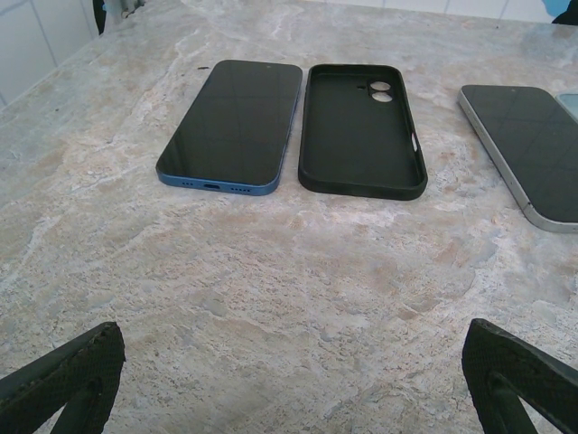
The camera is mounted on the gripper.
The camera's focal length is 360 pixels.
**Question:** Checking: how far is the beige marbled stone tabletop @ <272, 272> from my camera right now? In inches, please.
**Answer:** 6.4 inches

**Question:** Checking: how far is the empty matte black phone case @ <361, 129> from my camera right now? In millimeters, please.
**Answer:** 237 millimeters

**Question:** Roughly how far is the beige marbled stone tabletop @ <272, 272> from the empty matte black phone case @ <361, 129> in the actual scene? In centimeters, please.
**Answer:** 12.5 centimeters

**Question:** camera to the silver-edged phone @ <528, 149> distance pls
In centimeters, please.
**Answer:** 22.4 centimeters

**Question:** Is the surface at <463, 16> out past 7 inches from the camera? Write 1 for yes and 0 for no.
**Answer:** 1

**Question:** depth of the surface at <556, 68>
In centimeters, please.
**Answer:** 33.7 centimeters

